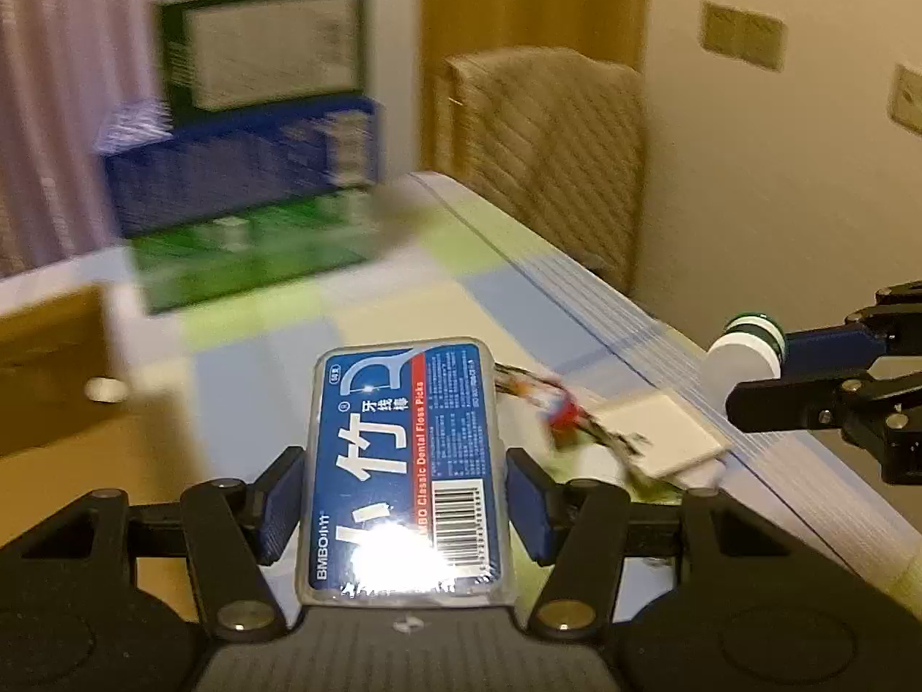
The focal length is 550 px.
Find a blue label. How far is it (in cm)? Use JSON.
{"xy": [402, 506], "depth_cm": 12.3}
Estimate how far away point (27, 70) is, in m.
1.04
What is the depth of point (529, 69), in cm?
77.4
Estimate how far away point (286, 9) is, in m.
0.43
